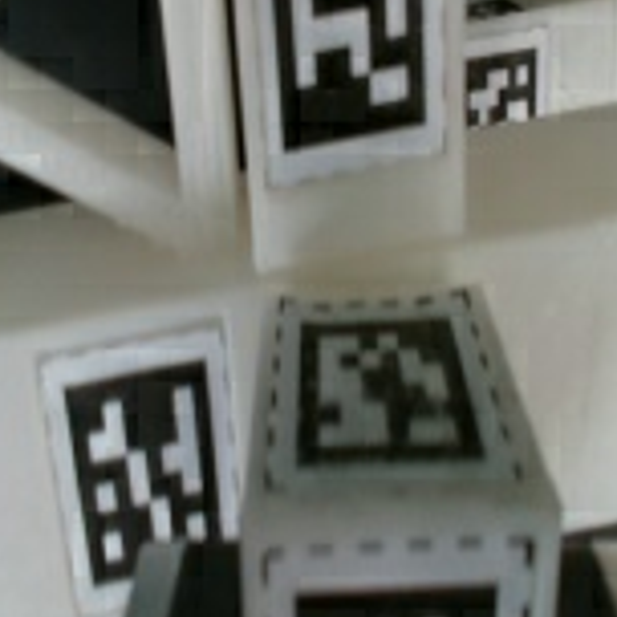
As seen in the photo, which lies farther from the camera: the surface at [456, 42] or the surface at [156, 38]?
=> The surface at [156, 38].
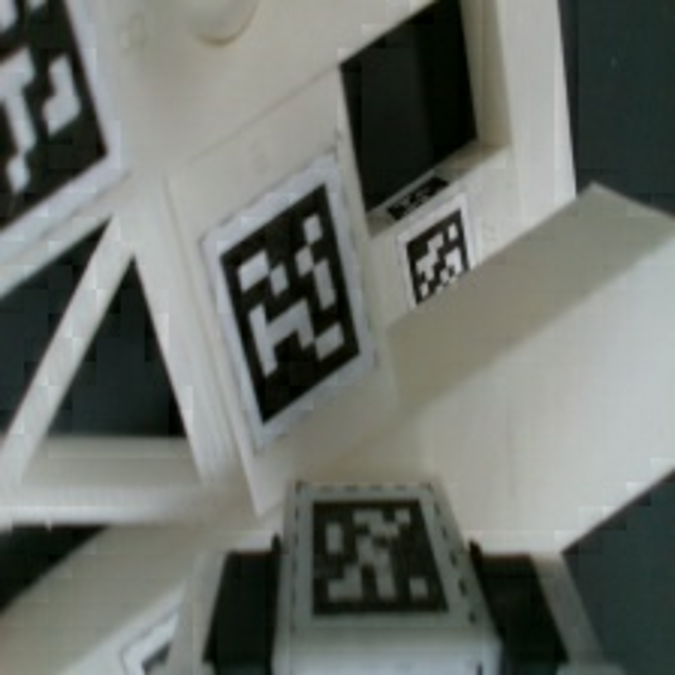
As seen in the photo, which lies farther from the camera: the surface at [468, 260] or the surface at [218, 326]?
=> The surface at [468, 260].
